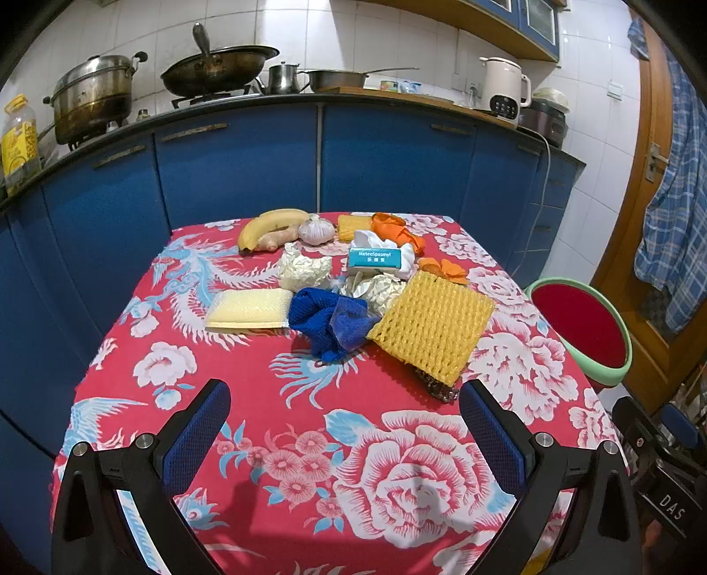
how wide would u say the garlic bulb is
49 millimetres
For my depth test, please say which of the banana and the teal box is the farther object.
The banana
I'm trying to tell which is farther from the camera, the garlic bulb or the yellow sponge @ column 433, row 326.
The garlic bulb
